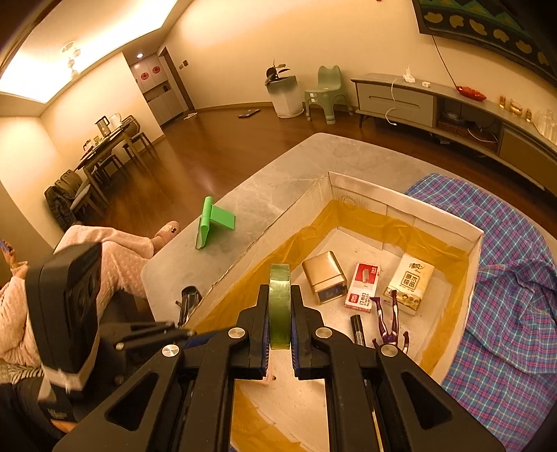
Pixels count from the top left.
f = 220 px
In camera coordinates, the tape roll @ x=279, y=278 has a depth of 10cm.
